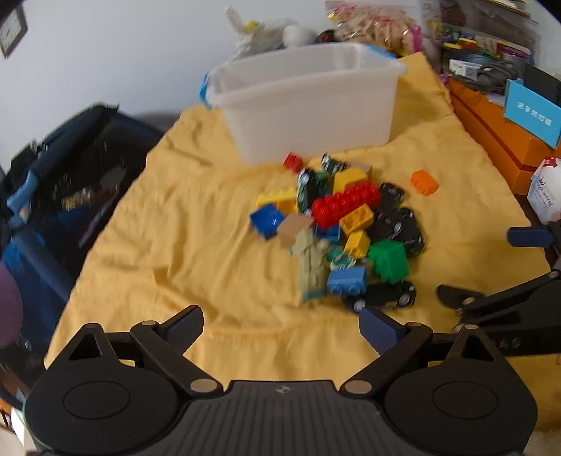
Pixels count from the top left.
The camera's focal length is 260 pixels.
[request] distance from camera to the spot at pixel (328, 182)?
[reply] 286 millimeters
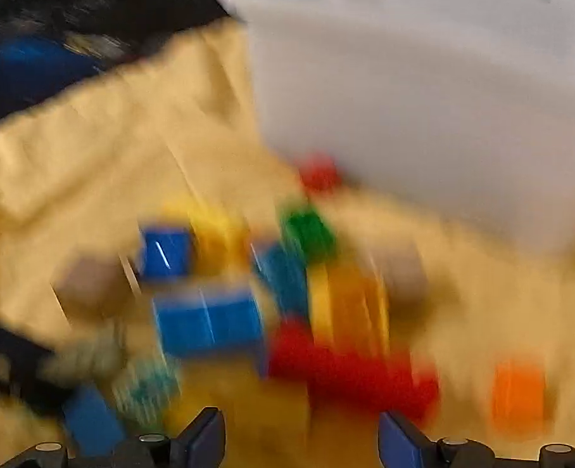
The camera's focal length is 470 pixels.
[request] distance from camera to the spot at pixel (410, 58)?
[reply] 236 millimeters
